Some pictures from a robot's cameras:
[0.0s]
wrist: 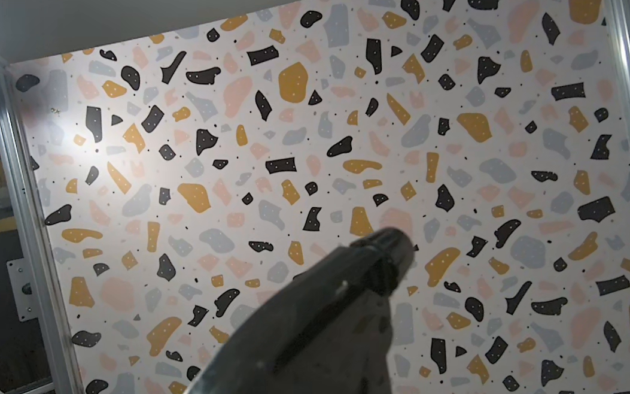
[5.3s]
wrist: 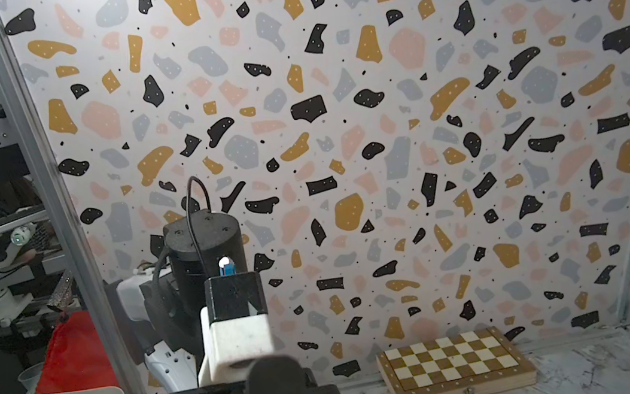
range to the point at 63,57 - 0.59 metres
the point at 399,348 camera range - 0.84 metres
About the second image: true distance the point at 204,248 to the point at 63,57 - 0.48 metres
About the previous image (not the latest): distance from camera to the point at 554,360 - 0.73 metres
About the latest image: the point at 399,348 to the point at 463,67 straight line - 0.51 metres
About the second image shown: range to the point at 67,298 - 0.79 metres
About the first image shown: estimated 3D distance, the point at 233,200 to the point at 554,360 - 0.62 metres
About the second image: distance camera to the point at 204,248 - 0.28 metres
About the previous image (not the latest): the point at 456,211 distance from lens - 0.74 metres
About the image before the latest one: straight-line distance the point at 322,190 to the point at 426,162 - 0.19 metres
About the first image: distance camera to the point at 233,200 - 0.69 metres
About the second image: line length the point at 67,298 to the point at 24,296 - 0.56 metres
